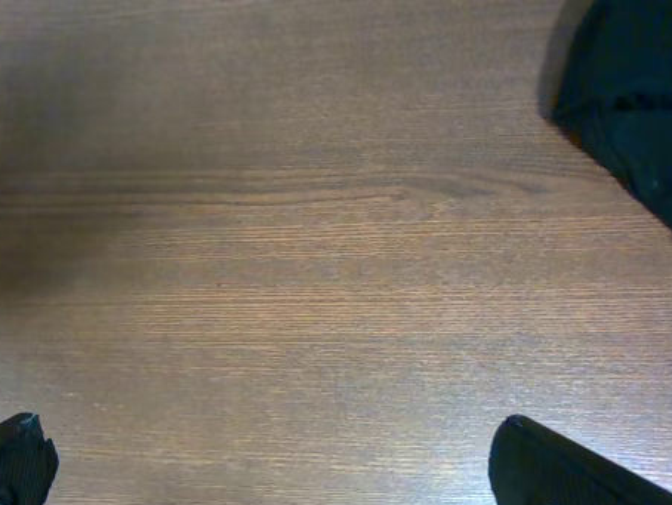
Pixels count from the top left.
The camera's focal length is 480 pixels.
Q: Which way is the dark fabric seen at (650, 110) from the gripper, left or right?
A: right
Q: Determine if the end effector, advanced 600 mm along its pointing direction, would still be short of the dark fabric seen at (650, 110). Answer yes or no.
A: no
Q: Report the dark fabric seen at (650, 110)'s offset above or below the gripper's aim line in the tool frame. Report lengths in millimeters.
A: 35 mm up
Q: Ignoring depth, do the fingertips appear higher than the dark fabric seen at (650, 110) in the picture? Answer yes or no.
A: no
